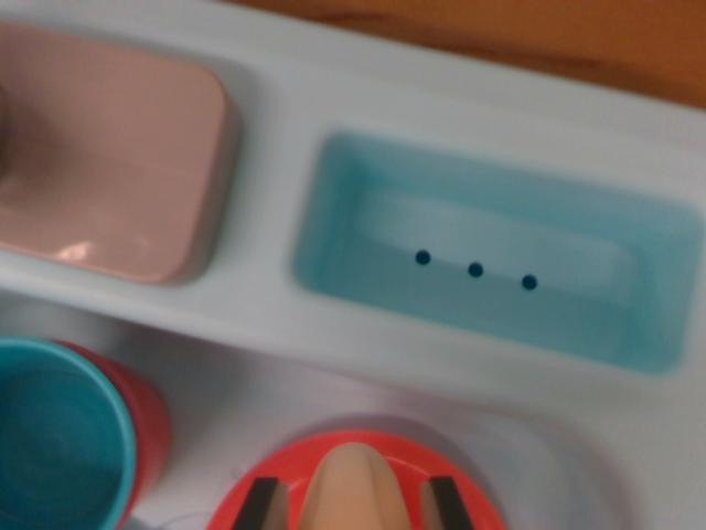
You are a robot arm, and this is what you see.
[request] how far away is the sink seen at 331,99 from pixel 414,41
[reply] About 0.119 m
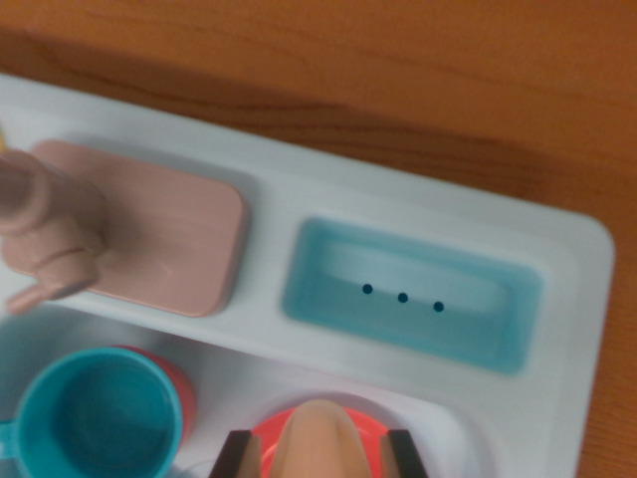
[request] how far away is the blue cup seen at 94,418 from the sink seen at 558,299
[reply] About 0.198 m
